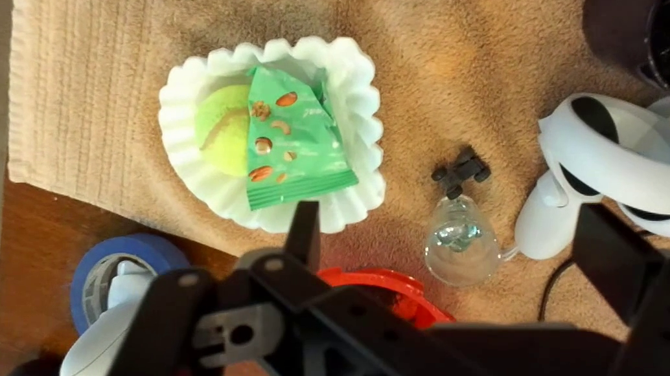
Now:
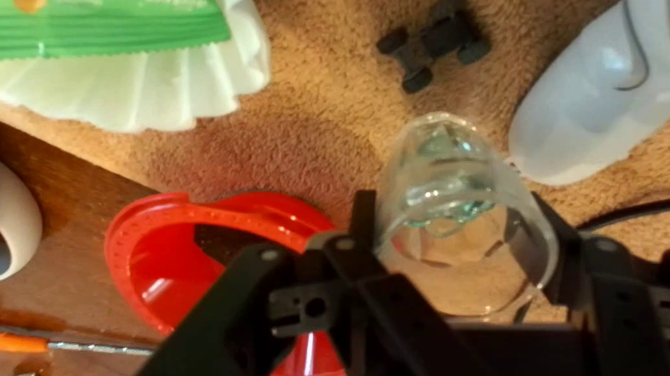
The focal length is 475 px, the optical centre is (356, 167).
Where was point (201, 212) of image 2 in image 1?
[348, 276]
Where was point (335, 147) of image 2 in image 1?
[410, 234]
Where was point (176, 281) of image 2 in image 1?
hidden
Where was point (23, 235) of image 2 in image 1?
hidden
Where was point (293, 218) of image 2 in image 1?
[394, 276]
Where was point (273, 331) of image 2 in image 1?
on the gripper
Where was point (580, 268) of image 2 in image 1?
on the gripper
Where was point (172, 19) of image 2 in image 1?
[335, 177]
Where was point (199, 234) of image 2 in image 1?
hidden
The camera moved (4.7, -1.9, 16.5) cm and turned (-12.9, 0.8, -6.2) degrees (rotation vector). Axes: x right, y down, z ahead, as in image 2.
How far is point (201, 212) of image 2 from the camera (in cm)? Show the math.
Same point in image 1: (348, 276)
Lens distortion: small
With the camera's turn undone = (348, 276) rotated by (12.9, -0.8, 6.2) degrees = (336, 166)
Shift in x = 336 - 201 = 135 px
Pixels from centre = 336 - 356 = -20 px
Depth = (focal length * move right - pixels from centre * move ahead) / shift = (475 * 4.7 - (-20) * 16.5) / 135 = (2232.5 - (-330)) / 135 = 2562.5 / 135 = 19.0 cm
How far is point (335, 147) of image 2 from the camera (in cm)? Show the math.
Same point in image 1: (410, 234)
Lens distortion: small
With the camera's turn undone = (410, 234) rotated by (12.9, -0.8, 6.2) degrees = (401, 132)
Shift in x = 401 - 335 = 66 px
Pixels from centre = 401 - 356 = 45 px
Depth = (focal length * move right - pixels from centre * move ahead) / shift = (475 * 4.7 - 45 * 16.5) / 66 = (2232.5 - 742.5) / 66 = 1490 / 66 = 22.6 cm
